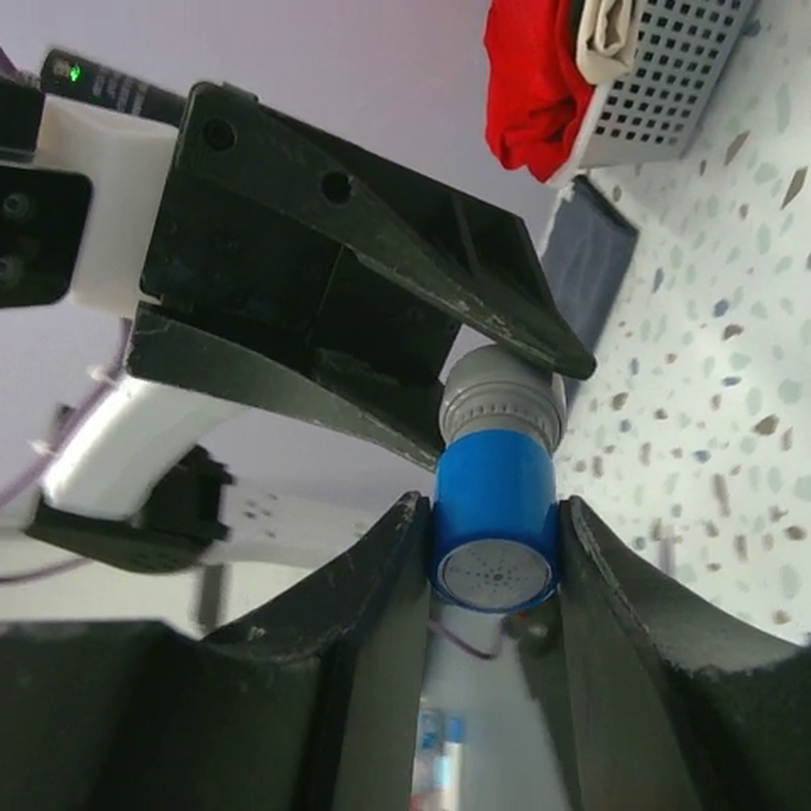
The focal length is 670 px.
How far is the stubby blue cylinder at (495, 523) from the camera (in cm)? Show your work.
Real size ~ 3.8 cm
Endpoints: (495, 429), (495, 612)
Size in pixels = 612 - 429 = 183 px
Distance = focal length * real size / size in pixels = 670 * 3.8 / 183 = 13.9 cm
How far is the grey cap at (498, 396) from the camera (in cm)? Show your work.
Real size ~ 2.9 cm
Endpoints: (445, 392), (562, 401)
Size in pixels = sqrt((562 - 445)**2 + (401 - 392)**2) = 117 px
Distance = focal length * real size / size in pixels = 670 * 2.9 / 117 = 16.6 cm
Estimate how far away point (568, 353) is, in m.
0.162
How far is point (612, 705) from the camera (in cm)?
7.2
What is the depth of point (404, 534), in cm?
11.0
